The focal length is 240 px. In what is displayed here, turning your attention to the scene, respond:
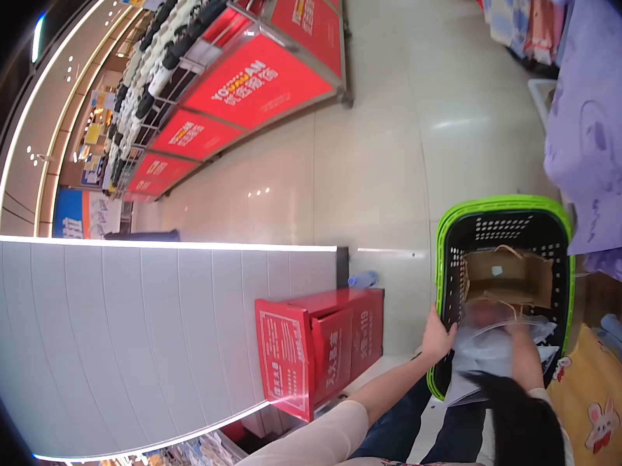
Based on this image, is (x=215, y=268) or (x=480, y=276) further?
(x=480, y=276)

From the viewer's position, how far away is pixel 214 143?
168.5 centimetres

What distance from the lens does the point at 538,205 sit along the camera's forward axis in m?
0.355

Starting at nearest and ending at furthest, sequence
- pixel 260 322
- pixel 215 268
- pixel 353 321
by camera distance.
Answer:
pixel 215 268 < pixel 260 322 < pixel 353 321

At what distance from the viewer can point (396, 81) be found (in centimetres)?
109.1

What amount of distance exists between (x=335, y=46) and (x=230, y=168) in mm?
1274

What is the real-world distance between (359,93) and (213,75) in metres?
0.805

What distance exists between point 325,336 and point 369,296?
388 millimetres

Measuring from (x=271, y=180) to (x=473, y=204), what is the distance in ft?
4.170

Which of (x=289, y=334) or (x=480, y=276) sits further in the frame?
(x=480, y=276)

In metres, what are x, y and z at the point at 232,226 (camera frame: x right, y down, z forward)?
(-0.637, -0.056, 1.856)

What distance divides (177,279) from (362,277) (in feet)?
2.356

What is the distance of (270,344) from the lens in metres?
0.649

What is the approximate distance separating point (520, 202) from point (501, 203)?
0.051 m

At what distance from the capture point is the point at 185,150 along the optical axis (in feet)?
5.735

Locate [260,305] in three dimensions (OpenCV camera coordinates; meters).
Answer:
(-0.153, 0.213, 0.673)

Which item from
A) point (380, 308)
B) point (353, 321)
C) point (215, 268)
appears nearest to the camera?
point (215, 268)

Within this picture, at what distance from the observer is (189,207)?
7.895 ft

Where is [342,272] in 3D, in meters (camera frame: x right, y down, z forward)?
(0.145, 0.183, 1.088)

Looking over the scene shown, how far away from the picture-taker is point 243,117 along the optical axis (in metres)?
1.350

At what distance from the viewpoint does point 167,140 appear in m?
1.520

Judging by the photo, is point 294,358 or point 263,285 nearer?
point 294,358

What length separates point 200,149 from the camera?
1.749 metres
